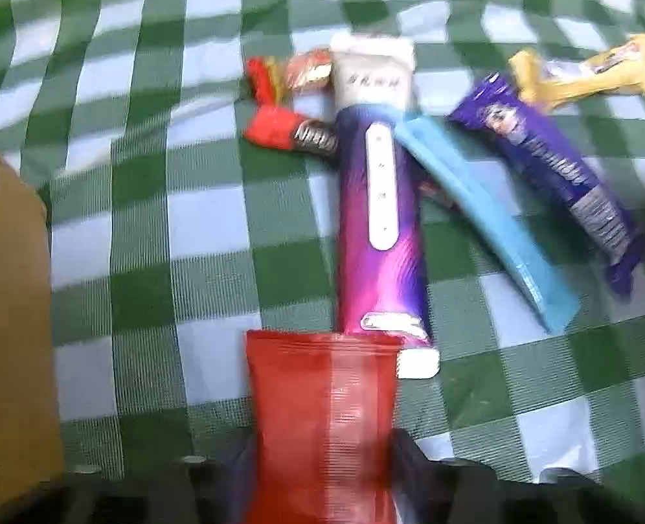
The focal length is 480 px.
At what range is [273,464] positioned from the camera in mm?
135

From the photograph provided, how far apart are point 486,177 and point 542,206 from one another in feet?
0.094

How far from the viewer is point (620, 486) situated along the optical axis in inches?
5.70

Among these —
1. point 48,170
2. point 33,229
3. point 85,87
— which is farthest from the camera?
point 85,87

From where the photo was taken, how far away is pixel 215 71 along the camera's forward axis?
8.79 inches

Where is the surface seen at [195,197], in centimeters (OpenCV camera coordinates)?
(-5.2, -2.7, 19.4)

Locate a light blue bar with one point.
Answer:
(489, 220)

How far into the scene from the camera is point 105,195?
194 mm

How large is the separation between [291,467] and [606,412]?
0.407 ft

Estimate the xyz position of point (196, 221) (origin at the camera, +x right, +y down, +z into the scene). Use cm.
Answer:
(-5.0, -1.7, 18.9)

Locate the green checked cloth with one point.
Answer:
[145, 213]

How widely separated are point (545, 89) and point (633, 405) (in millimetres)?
150

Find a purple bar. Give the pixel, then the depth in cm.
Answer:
(554, 168), 18.8 cm

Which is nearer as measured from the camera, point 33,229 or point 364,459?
point 364,459

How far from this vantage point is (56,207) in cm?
19.3

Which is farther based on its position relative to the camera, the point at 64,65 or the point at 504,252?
the point at 64,65

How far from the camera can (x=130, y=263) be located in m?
0.181

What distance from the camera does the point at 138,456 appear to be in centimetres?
15.0

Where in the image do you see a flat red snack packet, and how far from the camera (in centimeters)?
(320, 408), 14.0 centimeters

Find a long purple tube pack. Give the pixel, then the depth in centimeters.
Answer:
(381, 213), 17.6 centimeters

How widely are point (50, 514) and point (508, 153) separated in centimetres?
21.5

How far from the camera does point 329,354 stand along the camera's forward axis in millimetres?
147
